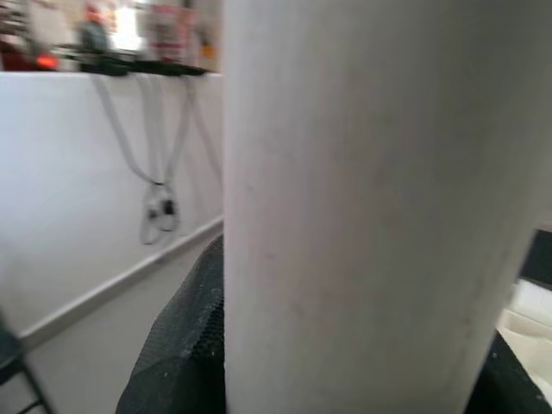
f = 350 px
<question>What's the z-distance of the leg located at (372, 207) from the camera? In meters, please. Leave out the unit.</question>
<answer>0.055</answer>
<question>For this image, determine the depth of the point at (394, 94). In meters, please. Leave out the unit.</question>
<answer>0.050</answer>
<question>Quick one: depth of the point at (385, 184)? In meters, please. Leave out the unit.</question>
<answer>0.054</answer>
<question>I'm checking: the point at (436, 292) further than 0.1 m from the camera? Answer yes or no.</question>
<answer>no</answer>
